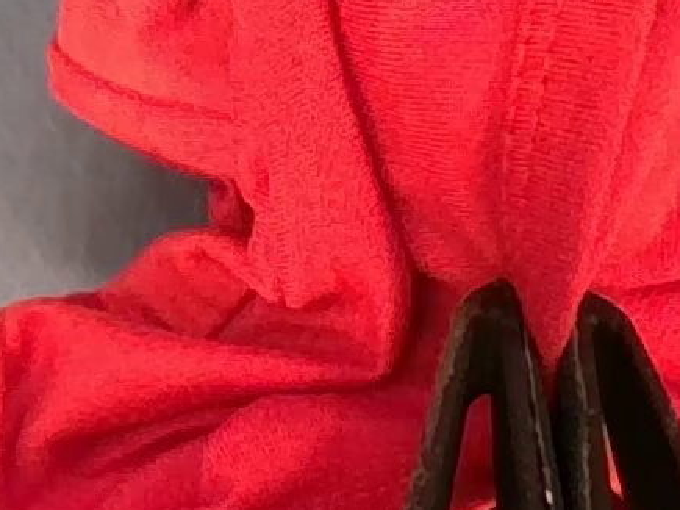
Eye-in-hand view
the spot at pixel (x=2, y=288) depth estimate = 0.17 meters
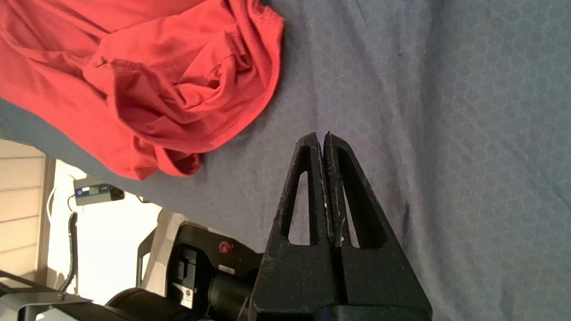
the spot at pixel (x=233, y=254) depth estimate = 0.68 meters
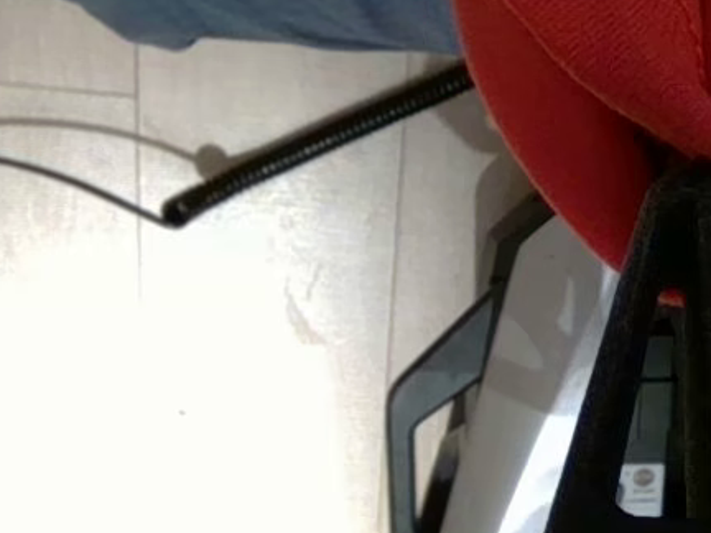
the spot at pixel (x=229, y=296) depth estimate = 0.84 meters
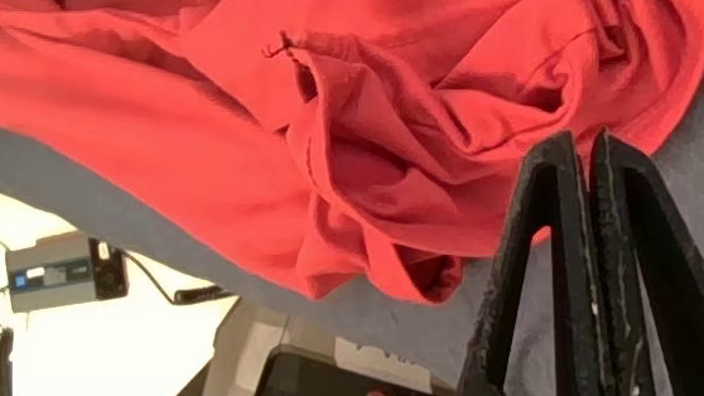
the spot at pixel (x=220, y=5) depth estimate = 0.31 meters
